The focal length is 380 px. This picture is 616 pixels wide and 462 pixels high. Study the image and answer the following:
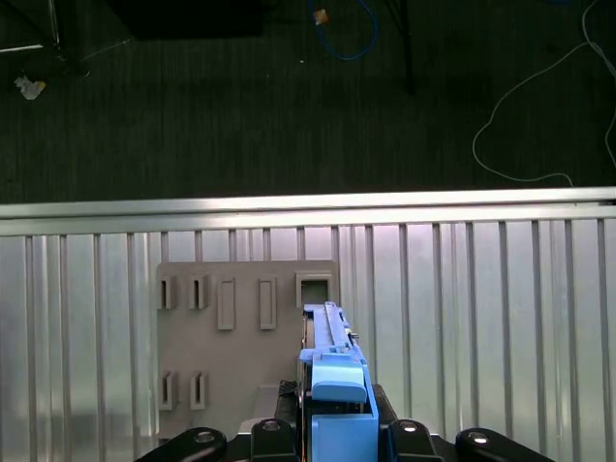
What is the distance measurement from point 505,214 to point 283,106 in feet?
3.183

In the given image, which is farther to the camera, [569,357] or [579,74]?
[579,74]

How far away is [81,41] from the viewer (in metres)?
1.263

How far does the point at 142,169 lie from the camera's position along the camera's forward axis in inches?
49.79

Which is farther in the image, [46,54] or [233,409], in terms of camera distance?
[46,54]

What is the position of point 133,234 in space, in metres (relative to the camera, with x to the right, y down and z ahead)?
(-0.204, 0.005, 0.445)

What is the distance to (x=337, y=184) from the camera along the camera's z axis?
1282 mm

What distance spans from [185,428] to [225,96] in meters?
1.098

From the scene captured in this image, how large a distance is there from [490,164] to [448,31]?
0.478m

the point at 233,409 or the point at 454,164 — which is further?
the point at 454,164

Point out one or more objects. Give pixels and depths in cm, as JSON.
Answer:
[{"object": "blue carrier", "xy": [331, 383], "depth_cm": 11.8}, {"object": "grey fixture plate", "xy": [239, 339], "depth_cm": 43.4}]

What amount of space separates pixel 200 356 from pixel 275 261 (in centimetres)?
13.9

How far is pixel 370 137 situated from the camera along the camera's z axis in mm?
1288

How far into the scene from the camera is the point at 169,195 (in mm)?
1266

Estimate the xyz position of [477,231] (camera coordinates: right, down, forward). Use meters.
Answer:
(0.201, 0.000, 0.452)

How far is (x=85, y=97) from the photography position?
1263 mm

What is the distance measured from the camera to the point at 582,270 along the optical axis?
0.452 m

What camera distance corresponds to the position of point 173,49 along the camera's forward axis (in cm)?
127.1
